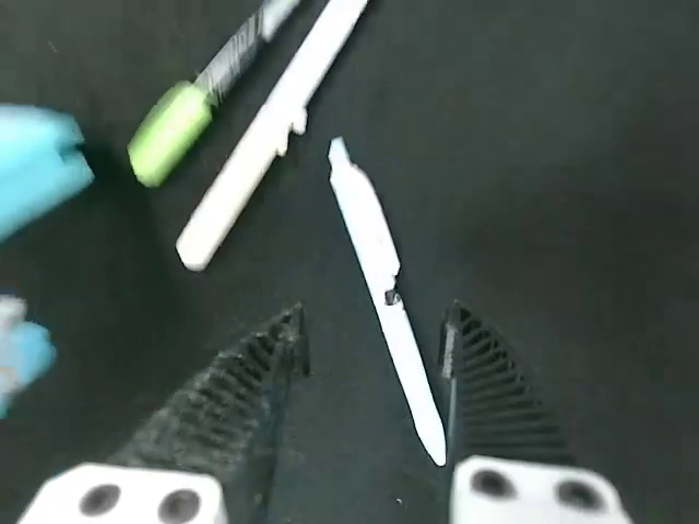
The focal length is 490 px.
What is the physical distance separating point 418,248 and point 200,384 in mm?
131

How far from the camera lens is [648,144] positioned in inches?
8.75

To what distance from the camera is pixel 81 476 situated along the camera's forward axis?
0.08m

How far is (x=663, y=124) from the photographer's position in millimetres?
223

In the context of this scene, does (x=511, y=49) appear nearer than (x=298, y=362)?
No

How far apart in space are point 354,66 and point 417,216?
70 mm

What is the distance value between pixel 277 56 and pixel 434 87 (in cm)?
6.9

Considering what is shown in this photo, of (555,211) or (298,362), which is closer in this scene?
(298,362)

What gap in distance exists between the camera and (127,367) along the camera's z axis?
0.680ft

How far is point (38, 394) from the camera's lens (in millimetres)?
206

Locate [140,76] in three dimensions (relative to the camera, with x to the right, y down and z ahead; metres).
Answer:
(-0.091, -0.078, 0.208)

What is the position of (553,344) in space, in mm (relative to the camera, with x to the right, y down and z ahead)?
(87, 37, 219)

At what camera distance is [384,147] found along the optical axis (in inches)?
8.42

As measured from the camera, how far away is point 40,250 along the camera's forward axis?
20.5 cm

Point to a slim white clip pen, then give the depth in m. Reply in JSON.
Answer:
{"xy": [377, 262], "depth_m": 0.211}

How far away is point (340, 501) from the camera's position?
8.52 inches

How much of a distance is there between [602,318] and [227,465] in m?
0.19
